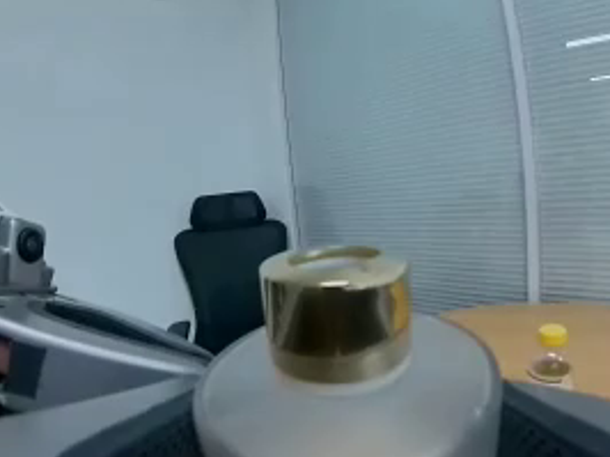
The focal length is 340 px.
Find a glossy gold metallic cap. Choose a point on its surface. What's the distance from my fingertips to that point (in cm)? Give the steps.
Where the fingertips would meet: at (332, 368), depth: about 10.7 cm
Glossy gold metallic cap: at (335, 308), depth: about 6.2 cm
Ahead = object depth - fingertip depth = 6.2 - 10.7 = -4.5 cm
Right of the fingertips: about 0.4 cm
Down from the fingertips: about -3.4 cm
Distance = sqrt(ahead^2 + right^2 + down^2) = sqrt((-4.5)^2 + 0.4^2 + (-3.4)^2) = 5.7 cm
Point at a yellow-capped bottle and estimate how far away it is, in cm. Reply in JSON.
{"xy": [549, 368], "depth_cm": 42.6}
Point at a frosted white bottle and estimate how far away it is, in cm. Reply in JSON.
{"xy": [345, 425], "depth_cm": 5.7}
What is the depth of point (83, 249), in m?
1.189
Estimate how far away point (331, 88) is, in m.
1.436
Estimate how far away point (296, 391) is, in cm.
6.3
